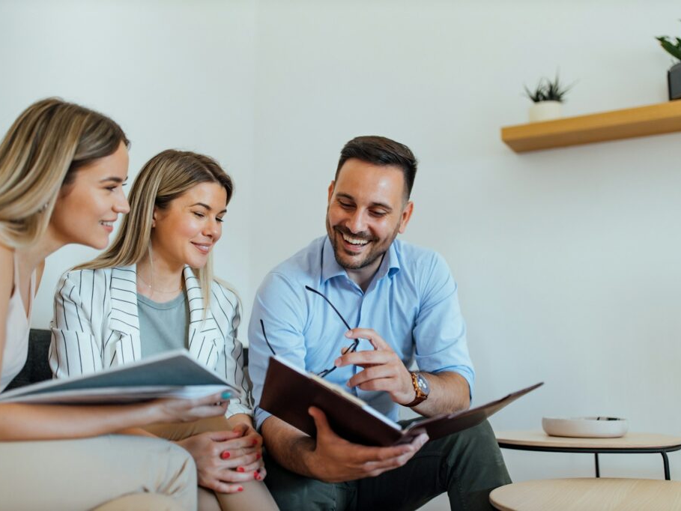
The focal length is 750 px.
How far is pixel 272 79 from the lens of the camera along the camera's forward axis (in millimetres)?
3463

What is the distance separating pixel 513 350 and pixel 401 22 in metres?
1.45

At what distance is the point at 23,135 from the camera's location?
128cm

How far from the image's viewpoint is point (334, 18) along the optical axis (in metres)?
3.35

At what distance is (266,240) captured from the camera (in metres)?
3.37

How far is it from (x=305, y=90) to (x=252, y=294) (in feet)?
3.12

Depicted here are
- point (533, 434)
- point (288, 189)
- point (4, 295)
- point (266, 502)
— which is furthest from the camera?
point (288, 189)

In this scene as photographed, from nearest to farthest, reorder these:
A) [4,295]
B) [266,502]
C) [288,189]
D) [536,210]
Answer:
[4,295]
[266,502]
[536,210]
[288,189]

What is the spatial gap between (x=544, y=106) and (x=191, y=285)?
1509 mm

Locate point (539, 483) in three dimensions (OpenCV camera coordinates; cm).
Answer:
(43, 49, 162)

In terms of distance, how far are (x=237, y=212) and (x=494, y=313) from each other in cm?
120

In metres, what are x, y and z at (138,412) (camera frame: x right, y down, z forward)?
(-0.31, 0.24, 1.16)

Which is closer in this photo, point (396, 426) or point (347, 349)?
point (396, 426)

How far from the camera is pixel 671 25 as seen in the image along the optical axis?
2705mm

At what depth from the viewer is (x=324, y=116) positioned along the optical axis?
333cm

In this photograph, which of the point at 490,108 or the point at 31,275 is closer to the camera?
the point at 31,275

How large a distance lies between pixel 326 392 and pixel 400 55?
2284 millimetres

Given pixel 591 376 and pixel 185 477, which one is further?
pixel 591 376

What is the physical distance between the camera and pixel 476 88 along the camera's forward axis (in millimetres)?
3019

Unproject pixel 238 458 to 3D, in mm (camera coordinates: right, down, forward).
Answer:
(-205, 408, 1511)

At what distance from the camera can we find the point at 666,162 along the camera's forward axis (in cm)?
265

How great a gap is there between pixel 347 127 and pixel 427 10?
1.93ft

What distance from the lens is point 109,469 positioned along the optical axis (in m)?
1.11
